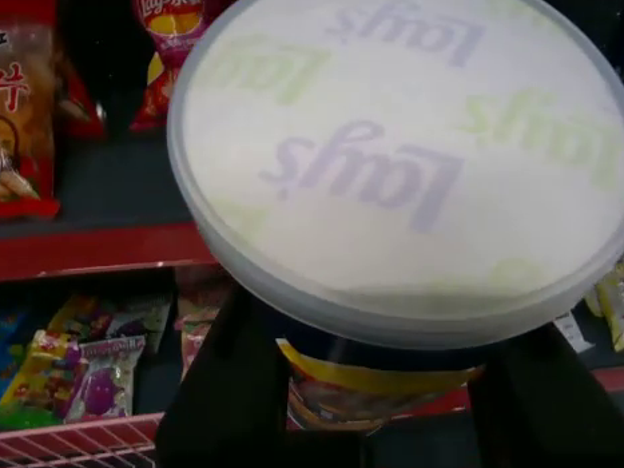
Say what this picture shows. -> A gripper is holding a Lay's canister, seen from its lid end, in front of shelves of packaged snacks.
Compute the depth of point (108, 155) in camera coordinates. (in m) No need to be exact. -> about 0.50 meters
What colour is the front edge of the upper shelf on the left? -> The front edge of that shelf is red.
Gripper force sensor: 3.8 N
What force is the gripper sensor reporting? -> It reports 3.8 N.
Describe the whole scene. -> A container with a pale lid printed with the Lay's name fills much of the view, with dark gripper fingers on either side of it. Behind it are dark shelves with red edges that hold colourful snack bags and small packets. Part of a pink wire basket or rack shows at the lower left.
